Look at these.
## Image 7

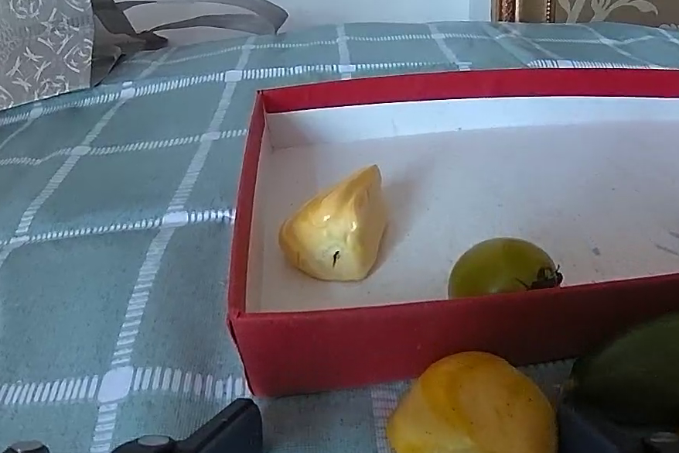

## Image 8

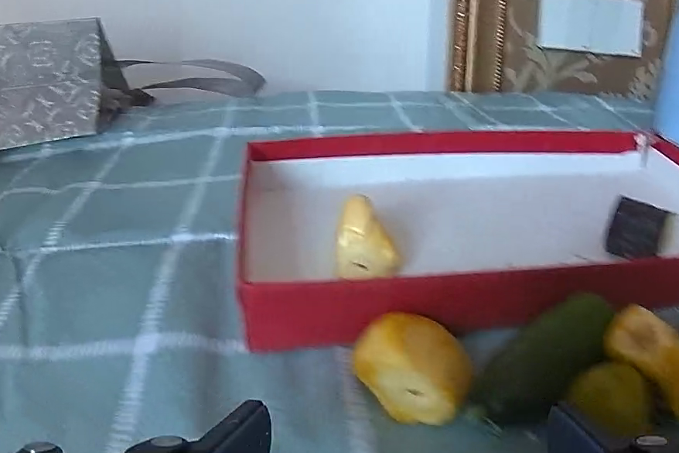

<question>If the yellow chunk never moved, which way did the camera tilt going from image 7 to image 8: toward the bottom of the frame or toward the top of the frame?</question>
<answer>toward the top of the frame</answer>
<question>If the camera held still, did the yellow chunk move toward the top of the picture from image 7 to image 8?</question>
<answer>no</answer>
